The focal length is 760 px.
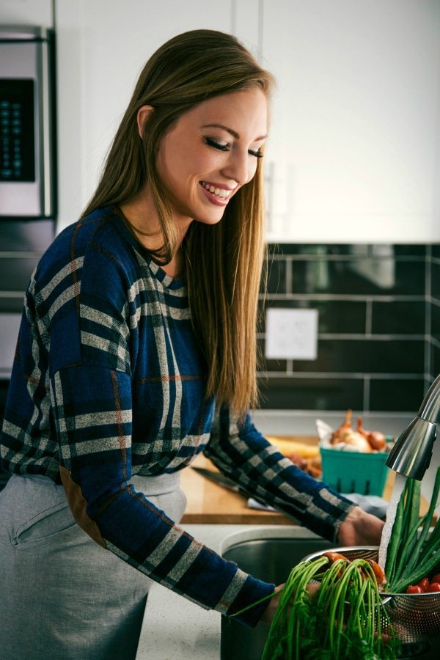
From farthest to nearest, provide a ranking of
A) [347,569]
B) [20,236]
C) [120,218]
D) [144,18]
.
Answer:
[20,236] → [144,18] → [120,218] → [347,569]

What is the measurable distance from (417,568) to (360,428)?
73 cm

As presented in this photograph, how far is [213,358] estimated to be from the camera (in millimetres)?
1209

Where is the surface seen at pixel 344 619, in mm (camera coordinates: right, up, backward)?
(148, -344, -907)

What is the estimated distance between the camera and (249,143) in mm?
1081

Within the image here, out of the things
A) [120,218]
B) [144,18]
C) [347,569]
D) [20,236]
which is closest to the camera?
[347,569]

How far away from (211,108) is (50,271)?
1.02 feet

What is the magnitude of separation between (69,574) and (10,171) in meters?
1.12

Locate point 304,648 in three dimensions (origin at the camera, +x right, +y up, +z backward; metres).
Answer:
(0.09, -0.35, -0.84)

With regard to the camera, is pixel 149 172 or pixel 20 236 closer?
pixel 149 172

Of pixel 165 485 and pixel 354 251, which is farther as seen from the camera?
pixel 354 251

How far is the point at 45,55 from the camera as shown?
1.83 meters

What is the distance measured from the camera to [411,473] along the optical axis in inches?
34.5

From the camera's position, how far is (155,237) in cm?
110

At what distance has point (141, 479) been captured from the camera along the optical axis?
1184mm

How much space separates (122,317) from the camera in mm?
988

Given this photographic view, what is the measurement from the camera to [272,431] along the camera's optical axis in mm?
2225

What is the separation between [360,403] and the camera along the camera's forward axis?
8.01 ft

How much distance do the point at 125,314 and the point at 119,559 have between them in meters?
0.38

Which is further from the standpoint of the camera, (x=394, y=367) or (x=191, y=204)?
(x=394, y=367)

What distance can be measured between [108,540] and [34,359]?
0.97ft

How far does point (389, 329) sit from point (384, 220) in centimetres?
54

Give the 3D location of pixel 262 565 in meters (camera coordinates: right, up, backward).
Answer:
(0.08, -0.47, -1.53)
